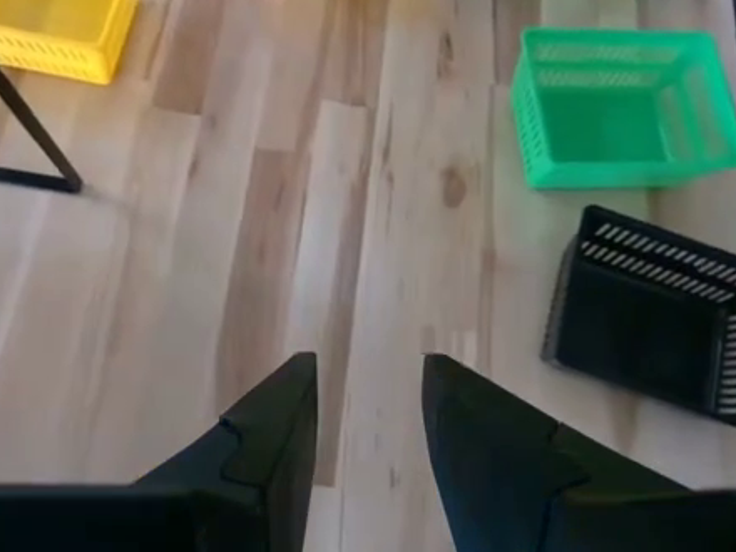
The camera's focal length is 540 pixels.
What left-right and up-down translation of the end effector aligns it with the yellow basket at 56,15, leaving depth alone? Left by 22.7 cm / up by 11.1 cm
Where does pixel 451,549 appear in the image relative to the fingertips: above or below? Below
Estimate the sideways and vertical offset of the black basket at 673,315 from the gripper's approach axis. Right by 24.4 cm / down by 10.1 cm
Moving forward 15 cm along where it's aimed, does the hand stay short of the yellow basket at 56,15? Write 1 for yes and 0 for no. 1
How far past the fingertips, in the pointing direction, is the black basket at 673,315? ~27.2 cm
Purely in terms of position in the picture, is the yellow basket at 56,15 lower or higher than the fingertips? Higher
